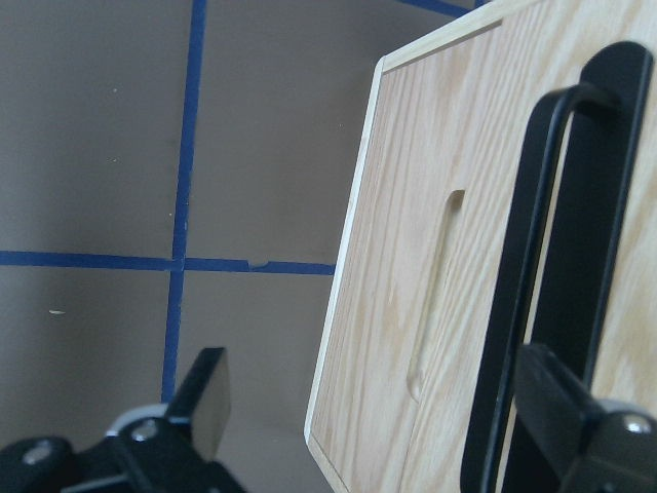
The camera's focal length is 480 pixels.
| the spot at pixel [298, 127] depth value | 0.387 m |
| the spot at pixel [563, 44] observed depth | 0.212 m |
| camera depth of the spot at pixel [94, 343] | 0.356 m |
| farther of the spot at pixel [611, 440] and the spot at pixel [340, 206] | The spot at pixel [340, 206] |
